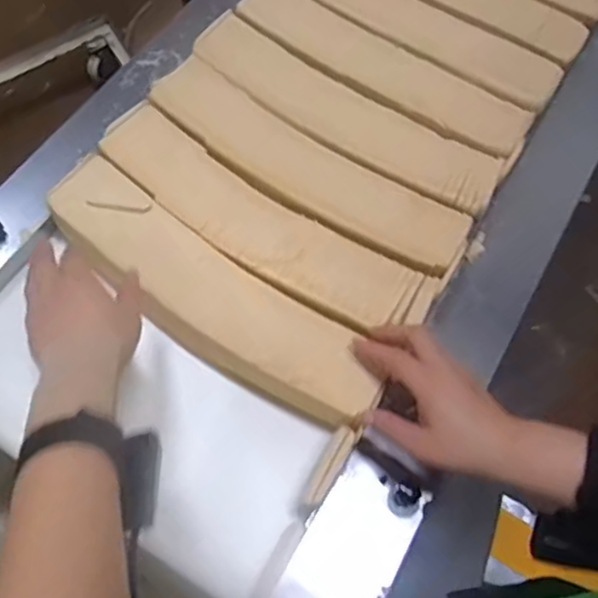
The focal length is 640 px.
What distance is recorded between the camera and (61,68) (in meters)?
1.826

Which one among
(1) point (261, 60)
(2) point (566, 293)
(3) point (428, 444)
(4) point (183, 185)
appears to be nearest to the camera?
(3) point (428, 444)

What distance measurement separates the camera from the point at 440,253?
626mm

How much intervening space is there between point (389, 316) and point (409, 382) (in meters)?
0.080

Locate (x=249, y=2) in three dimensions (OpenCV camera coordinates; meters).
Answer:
(-0.059, -0.349, 0.753)

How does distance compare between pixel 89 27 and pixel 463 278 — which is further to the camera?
pixel 89 27

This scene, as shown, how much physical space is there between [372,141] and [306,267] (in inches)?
6.49

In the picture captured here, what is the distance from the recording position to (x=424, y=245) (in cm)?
62.9

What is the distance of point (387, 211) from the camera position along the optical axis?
2.100 feet

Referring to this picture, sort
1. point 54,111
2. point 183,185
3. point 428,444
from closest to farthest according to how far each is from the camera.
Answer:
point 428,444 → point 183,185 → point 54,111

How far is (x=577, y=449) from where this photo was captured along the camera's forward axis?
47.9 centimetres

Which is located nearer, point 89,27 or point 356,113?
point 356,113

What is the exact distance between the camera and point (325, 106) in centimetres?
69.2

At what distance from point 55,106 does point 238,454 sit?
160.3 centimetres

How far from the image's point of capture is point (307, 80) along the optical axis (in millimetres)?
705

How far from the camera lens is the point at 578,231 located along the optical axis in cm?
175.5

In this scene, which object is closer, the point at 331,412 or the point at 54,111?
the point at 331,412

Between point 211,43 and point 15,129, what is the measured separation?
139.5 centimetres

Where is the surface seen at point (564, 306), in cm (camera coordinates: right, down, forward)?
(70.9, 1.9, 171.1)

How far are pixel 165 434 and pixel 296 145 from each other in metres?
0.317

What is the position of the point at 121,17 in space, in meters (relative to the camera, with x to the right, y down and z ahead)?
(-0.530, -0.841, 1.911)

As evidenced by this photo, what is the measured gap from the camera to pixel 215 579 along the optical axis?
55.5cm

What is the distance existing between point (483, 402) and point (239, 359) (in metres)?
0.211
